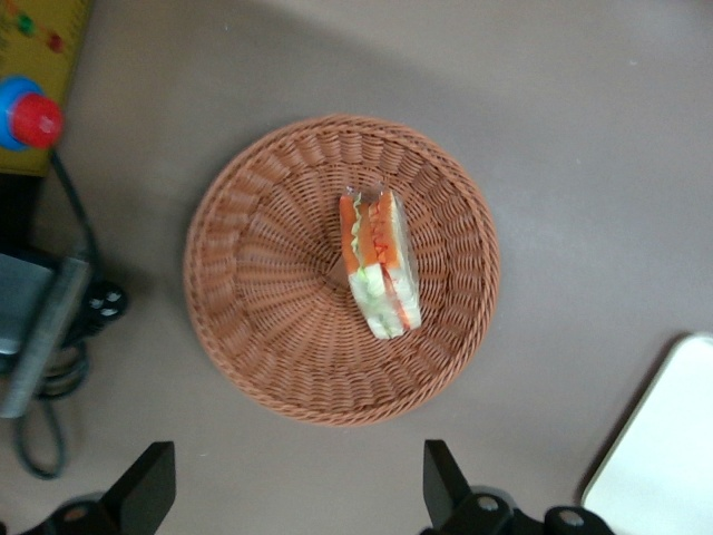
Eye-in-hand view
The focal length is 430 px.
1. Distance of the tray at (668,468) from the lens?
52.8 centimetres.
2. Camera-to-sandwich at (378,264) range?
32.3 centimetres.
3. Tell me if the basket at (233,302) is beyond 62 centimetres from the camera.
No.
